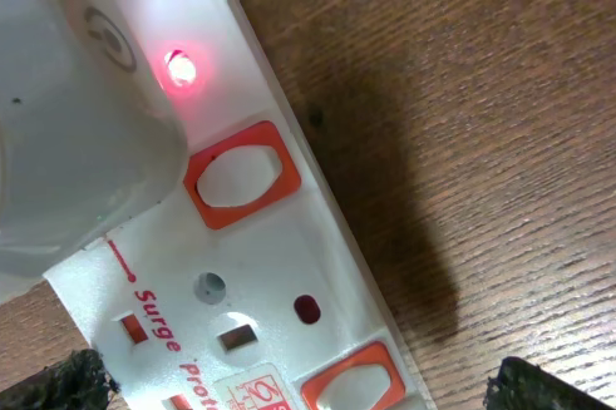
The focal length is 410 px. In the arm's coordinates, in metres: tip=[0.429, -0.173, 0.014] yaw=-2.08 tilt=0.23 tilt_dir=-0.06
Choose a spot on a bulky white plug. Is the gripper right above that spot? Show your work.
Bulky white plug: at (6, 138)
Spot straight below the gripper: (303, 374)
Offset right in the image ≈ -0.032 m
Offset up in the image ≈ 0.054 m
Image right, in the arm's axes = (cos(yaw), sin(yaw)) = (cos(-2.08), sin(-2.08)) = (-0.487, -0.873)
Image up, in the arm's axes = (-sin(yaw), cos(yaw)) = (0.873, -0.487)
Move = offset right · image right + offset up · image up = -0.032 · (-0.487, -0.873) + 0.054 · (0.873, -0.487) = (0.063, 0.002) m
New position = tip + move = (0.429, -0.173) + (0.063, 0.002) = (0.492, -0.171) m
Distance to move = √(0.063² + 0.002²) = 0.063 m
Lined up (within 0.02 m)? 0.063 ≥ 0.02, so no
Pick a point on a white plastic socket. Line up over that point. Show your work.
White plastic socket: at (282, 312)
Spot straight below the gripper: (303, 374)
Offset right in the image ≈ -0.004 m
Offset up in the image ≈ 0.017 m
Image right, in the arm's axes = (cos(yaw), sin(yaw)) = (cos(-2.08), sin(-2.08)) = (-0.487, -0.873)
Image up, in the arm's axes = (-sin(yaw), cos(yaw)) = (0.873, -0.487)
Move = offset right · image right + offset up · image up = -0.004 · (-0.487, -0.873) + 0.017 · (0.873, -0.487) = (0.017, -0.005) m
New position = tip + move = (0.429, -0.173) + (0.017, -0.005) = (0.446, -0.178) m
Distance to move = √(0.017² + (-0.005)²) = 0.018 m
Lined up already (within 0.02 m)? 0.018 < 0.02, so yes
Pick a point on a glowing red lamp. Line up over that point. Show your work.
Glowing red lamp: at (178, 67)
Spot straight below the gripper: (303, 374)
Offset right in the image ≈ -0.024 m
Offset up in the image ≈ 0.067 m
Image right, in the arm's axes = (cos(yaw), sin(yaw)) = (cos(-2.08), sin(-2.08)) = (-0.487, -0.873)
Image up, in the arm's axes = (-sin(yaw), cos(yaw)) = (0.873, -0.487)
Move = offset right · image right + offset up · image up = -0.024 · (-0.487, -0.873) + 0.067 · (0.873, -0.487) = (0.070, -0.012) m
New position = tip + move = (0.429, -0.173) + (0.070, -0.012) = (0.499, -0.185) m
Distance to move = √(0.070² + (-0.012)²) = 0.071 m
Lined up already (within 0.02 m)? 0.071 ≥ 0.02, so no
